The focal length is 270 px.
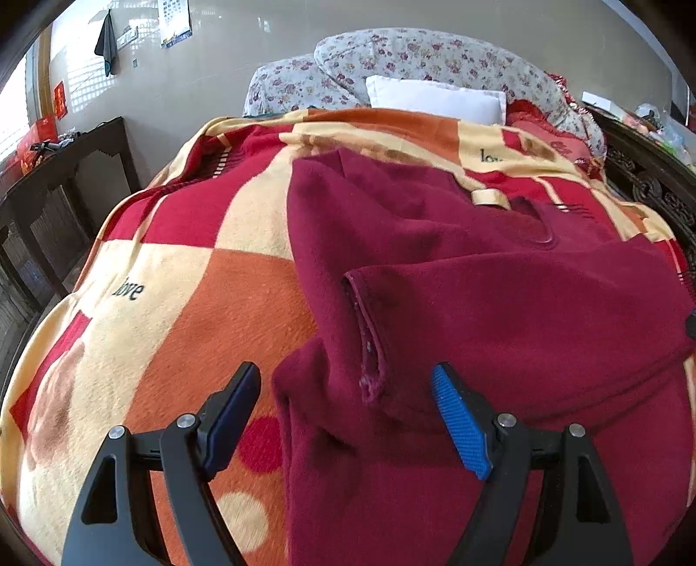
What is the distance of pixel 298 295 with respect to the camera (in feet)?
0.558

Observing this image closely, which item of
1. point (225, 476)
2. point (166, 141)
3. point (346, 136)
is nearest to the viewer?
point (225, 476)

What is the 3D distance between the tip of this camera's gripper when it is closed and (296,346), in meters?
0.038

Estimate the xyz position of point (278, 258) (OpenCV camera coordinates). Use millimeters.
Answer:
(-47, -24, 181)

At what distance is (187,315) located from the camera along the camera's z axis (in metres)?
0.160

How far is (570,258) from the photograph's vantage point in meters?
0.143

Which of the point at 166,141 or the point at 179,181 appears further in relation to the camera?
the point at 166,141

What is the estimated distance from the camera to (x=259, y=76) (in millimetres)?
606

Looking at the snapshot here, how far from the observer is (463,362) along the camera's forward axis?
4.73 inches

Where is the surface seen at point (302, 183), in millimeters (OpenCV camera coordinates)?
(-28, -71, 161)

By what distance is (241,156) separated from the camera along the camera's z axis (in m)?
0.336

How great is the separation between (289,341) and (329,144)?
8.94 inches

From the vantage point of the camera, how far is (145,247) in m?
0.209

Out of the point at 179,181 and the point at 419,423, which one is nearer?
the point at 419,423

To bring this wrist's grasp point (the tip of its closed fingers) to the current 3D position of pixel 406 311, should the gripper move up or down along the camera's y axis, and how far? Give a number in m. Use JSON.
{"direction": "up", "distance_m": 0.026}

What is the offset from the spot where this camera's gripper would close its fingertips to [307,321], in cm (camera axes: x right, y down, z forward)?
(-2.4, -1.7, 3.2)

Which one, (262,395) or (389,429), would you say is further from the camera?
(262,395)

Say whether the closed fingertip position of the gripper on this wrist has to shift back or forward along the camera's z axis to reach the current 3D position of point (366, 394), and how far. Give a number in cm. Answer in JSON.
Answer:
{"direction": "back", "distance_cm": 2.3}

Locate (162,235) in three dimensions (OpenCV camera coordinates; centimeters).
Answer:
(-17.9, -5.5, 21.1)

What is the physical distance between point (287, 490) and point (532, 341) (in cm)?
15.1

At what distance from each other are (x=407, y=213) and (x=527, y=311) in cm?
10.0

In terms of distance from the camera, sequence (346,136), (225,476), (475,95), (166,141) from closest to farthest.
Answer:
(225,476), (346,136), (475,95), (166,141)

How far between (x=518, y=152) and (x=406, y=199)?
13.08 inches

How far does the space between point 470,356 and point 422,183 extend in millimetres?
143

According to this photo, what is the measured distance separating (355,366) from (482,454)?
66 mm

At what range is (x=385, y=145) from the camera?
284mm

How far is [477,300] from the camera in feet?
0.428
